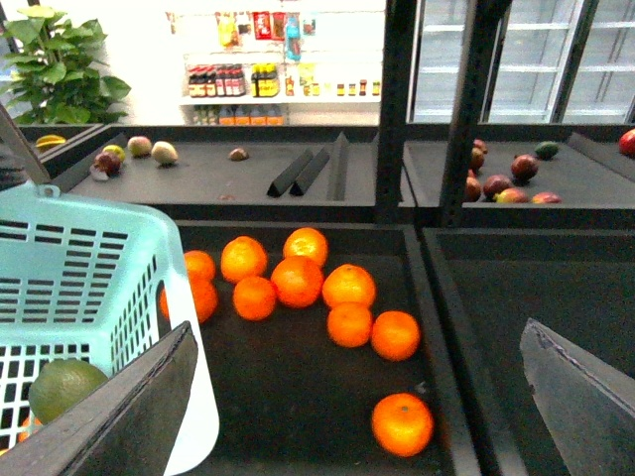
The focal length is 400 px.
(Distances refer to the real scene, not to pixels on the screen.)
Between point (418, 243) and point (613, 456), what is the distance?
0.771m

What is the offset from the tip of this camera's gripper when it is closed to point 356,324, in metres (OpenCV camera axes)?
(0.056, 0.112, 0.549)

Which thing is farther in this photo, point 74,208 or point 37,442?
point 74,208

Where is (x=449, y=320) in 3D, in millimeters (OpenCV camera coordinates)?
(216, 128, 646)

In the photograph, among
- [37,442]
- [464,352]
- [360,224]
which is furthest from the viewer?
[360,224]

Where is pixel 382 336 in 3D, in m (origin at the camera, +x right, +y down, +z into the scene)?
(0.103, 0.149, 0.629)

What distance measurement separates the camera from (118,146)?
1.507m

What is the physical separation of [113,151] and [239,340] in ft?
3.416

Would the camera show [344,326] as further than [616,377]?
Yes

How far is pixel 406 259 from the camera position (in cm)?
80.9

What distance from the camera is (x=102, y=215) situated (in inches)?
16.33

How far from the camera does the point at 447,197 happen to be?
848 millimetres

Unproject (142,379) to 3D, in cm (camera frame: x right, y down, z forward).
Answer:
(-3.4, 2.6, 7.6)

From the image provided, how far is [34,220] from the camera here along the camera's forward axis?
0.394m

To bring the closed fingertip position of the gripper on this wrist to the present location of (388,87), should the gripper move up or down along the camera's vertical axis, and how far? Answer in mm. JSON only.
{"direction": "up", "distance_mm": 320}

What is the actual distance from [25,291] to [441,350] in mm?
542

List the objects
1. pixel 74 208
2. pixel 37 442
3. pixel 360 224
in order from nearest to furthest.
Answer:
1. pixel 37 442
2. pixel 74 208
3. pixel 360 224

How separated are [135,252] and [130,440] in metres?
0.418

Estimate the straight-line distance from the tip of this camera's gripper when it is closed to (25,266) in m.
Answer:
0.448

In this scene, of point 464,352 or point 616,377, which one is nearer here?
point 616,377

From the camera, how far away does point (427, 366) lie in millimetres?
596

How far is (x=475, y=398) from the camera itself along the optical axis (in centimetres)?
51.3

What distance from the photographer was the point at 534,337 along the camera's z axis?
0.309 feet

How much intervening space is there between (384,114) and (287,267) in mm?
357

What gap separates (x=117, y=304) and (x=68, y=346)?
73 millimetres

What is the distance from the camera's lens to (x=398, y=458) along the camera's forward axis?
50.7 cm

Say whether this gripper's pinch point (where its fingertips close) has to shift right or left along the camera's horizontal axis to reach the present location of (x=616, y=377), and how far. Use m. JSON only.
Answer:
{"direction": "right", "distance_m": 0.050}
